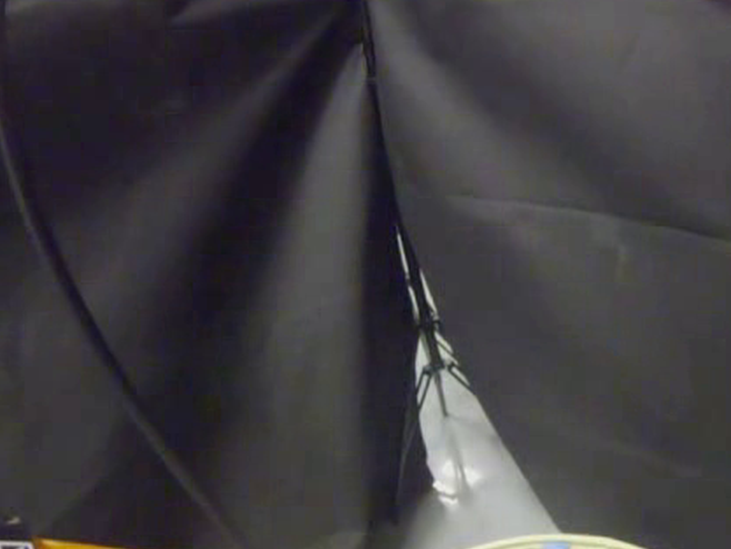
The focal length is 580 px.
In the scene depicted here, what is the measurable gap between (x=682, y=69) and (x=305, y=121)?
1.382ft

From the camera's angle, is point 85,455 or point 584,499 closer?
point 85,455

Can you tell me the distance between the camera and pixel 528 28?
1.715 ft

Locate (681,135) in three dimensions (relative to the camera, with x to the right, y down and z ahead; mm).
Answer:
(269, -158, 442)

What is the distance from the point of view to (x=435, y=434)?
3.144 feet

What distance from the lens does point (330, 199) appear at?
27.90 inches

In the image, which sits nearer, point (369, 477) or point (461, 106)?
point (461, 106)

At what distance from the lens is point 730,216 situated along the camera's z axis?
0.427m

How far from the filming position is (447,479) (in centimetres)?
95.2

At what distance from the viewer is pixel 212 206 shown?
618 mm

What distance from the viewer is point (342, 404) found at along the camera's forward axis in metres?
0.763

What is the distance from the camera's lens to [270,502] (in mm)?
716

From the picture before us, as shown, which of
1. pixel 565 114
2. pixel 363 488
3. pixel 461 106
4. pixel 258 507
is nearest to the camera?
pixel 565 114

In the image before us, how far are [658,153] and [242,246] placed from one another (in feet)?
1.486

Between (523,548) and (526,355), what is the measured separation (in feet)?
0.996

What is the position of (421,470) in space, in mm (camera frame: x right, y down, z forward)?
(89, 392, 938)

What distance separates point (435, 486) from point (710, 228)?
0.742m

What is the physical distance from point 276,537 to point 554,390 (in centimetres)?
46.8

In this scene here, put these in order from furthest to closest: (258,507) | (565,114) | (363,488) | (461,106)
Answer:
1. (363,488)
2. (258,507)
3. (461,106)
4. (565,114)

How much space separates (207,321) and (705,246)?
0.537 metres

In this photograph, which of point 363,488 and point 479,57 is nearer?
point 479,57

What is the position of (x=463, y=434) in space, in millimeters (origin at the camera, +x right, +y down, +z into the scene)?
(173, 328, 970)

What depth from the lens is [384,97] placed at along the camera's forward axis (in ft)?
2.314
